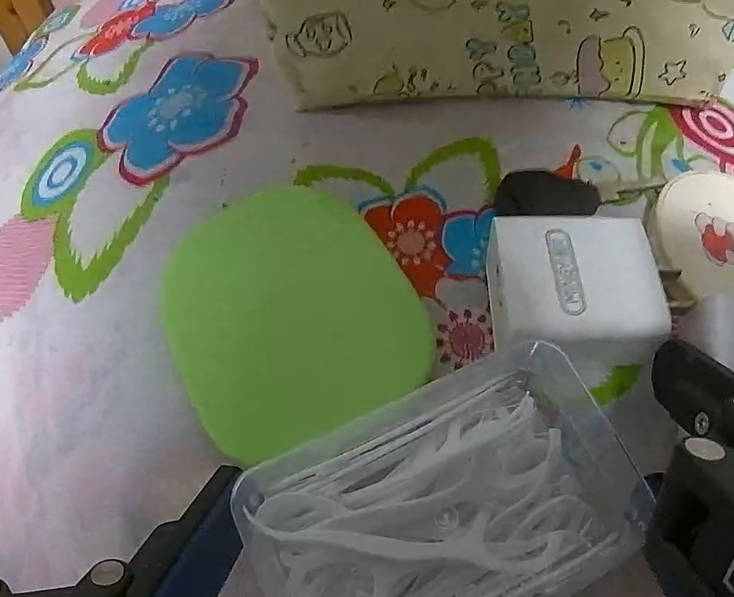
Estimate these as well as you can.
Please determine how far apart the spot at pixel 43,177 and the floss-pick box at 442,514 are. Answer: 0.240 m
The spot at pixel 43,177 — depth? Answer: 0.206 m
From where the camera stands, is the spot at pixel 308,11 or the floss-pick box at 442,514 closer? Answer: the floss-pick box at 442,514
